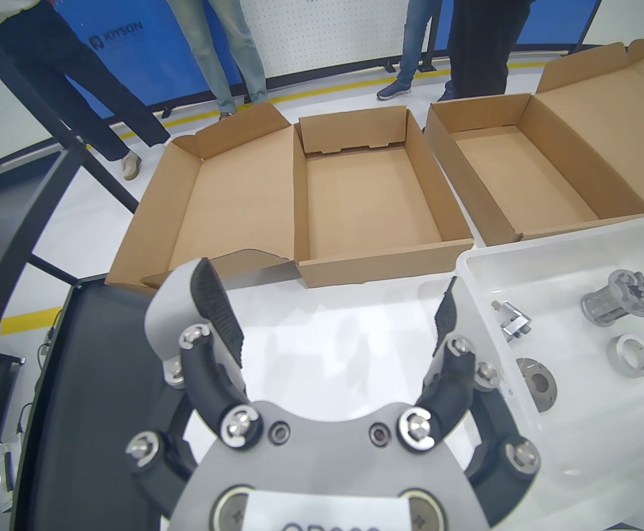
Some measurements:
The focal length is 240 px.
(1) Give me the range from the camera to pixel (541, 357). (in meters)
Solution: 0.262 meters
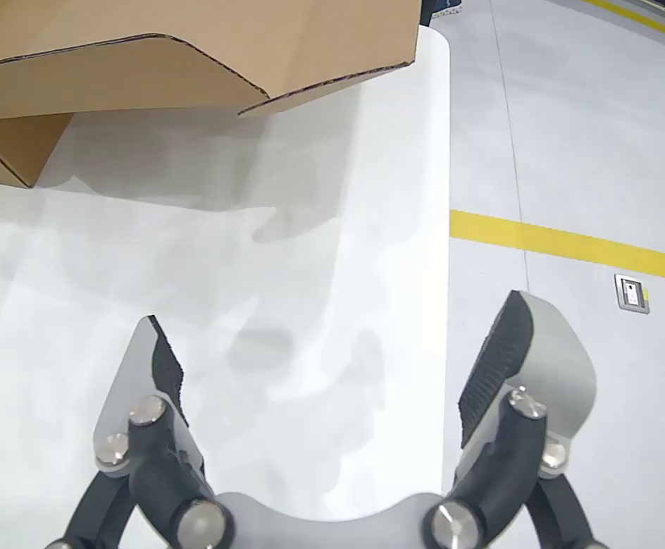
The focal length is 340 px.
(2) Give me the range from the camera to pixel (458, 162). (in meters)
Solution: 0.986 meters
